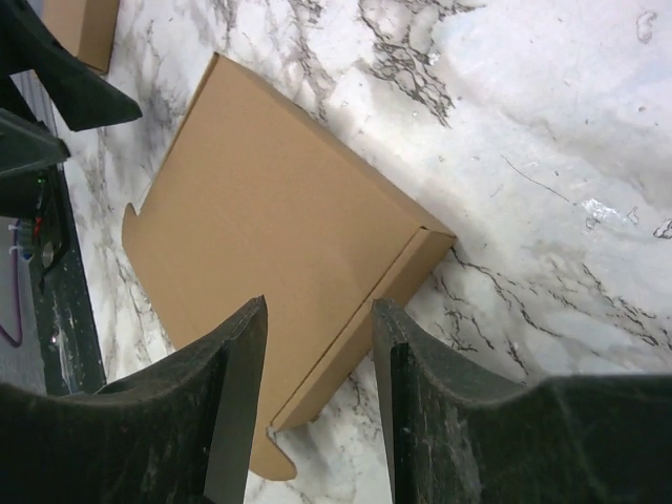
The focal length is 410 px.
> distance camera the box seen at <259, 205>
Round it. Reply in plain English.
Close to 9 inches.
> Compared with the jaws, is the box seen at <259, 205> on the left or the right? Reply in plain English.
From what I can see, left.
